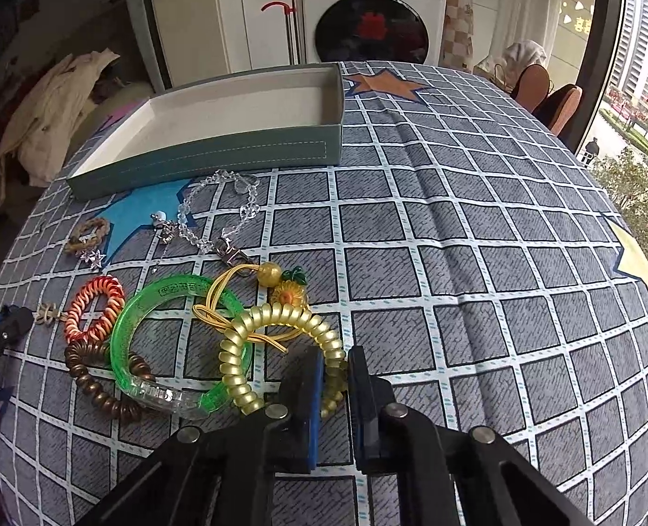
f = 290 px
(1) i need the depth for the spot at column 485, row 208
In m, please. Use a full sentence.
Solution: The spot at column 485, row 208 lies at roughly 0.185 m from the camera.
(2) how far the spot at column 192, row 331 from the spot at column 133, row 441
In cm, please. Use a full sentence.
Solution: A straight line from the spot at column 192, row 331 to the spot at column 133, row 441 would be 7.1 cm long.
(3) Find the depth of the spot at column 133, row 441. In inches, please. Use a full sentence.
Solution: The camera sees the spot at column 133, row 441 at a depth of 4.0 in.
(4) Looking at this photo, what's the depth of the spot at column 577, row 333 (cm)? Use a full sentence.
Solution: Seen from the camera, the spot at column 577, row 333 lies at a depth of 12.2 cm.
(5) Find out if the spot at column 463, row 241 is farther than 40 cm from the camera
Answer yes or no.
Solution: no
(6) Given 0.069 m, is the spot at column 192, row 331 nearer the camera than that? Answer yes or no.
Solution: no
